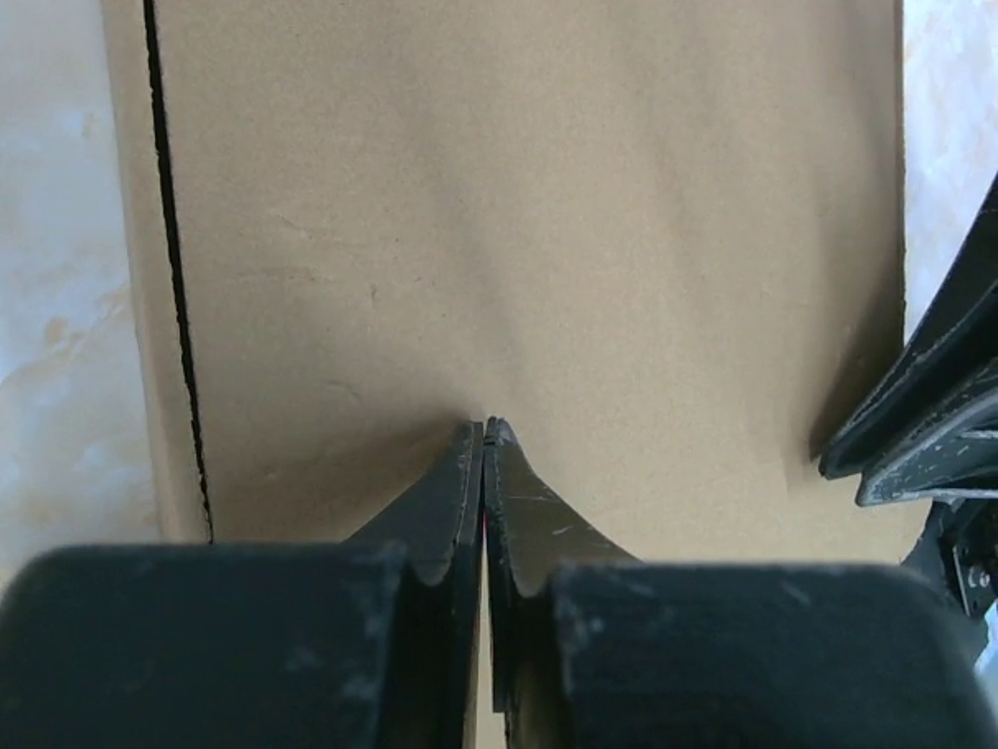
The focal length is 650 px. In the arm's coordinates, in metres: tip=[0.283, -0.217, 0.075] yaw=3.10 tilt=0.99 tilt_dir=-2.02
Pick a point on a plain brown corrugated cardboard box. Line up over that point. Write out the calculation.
Plain brown corrugated cardboard box: at (571, 197)
Spot straight below the gripper: (468, 434)
Error right in the image ≈ 0.029 m
Error up in the image ≈ 0.059 m
Image right, in the arm's axes = (cos(yaw), sin(yaw)) = (cos(3.10), sin(3.10)) = (-0.999, 0.042)
Image up, in the arm's axes = (-sin(yaw), cos(yaw)) = (-0.042, -0.999)
Move = error right * image right + error up * image up = 0.029 * (-0.999, 0.042) + 0.059 * (-0.042, -0.999) = (-0.031, -0.058) m
Goal = tip + move = (0.283, -0.217) + (-0.031, -0.058) = (0.252, -0.275) m
Length of the move = sqrt((-0.031)^2 + (-0.058)^2) = 0.066 m
Lined up already (within 0.02 m)? 0.066 >= 0.02, so no
